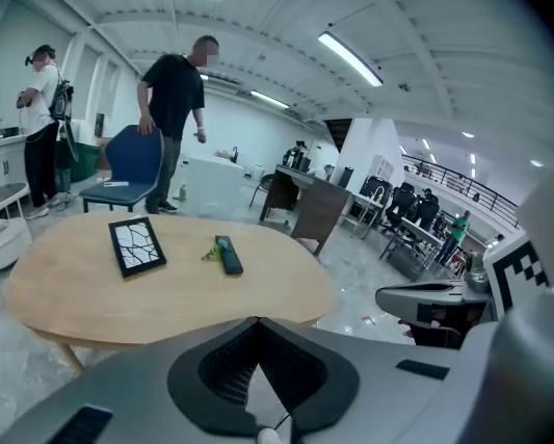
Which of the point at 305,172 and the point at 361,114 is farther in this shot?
the point at 361,114

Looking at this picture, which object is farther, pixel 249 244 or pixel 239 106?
pixel 239 106

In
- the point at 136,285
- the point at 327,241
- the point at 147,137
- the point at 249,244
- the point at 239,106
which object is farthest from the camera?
the point at 239,106

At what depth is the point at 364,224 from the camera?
10.524ft

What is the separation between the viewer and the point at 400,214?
287.2 centimetres

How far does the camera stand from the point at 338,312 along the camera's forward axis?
1.004 metres

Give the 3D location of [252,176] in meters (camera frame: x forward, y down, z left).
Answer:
(5.642, -1.696, 0.890)

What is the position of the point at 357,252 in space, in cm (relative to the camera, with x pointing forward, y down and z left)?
(232.8, 44.8, -126.0)

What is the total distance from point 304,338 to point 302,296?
0.368m

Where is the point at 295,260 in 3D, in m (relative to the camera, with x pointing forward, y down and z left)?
(0.573, 0.142, -0.071)

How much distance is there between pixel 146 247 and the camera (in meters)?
0.304

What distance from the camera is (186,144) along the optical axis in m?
4.404

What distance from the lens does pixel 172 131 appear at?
101.8 centimetres

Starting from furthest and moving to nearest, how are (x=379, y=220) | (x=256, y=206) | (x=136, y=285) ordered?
(x=379, y=220), (x=256, y=206), (x=136, y=285)

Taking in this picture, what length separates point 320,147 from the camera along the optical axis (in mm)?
5667

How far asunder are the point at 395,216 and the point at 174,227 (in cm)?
378.9

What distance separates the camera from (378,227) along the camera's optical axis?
3360 mm

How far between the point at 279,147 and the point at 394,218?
434.2 centimetres

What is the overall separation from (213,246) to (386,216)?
3.964 m

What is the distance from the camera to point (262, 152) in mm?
5386

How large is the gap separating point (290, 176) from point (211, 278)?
1.764 m

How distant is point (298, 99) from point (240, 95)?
1.847m

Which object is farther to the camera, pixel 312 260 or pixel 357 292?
pixel 357 292
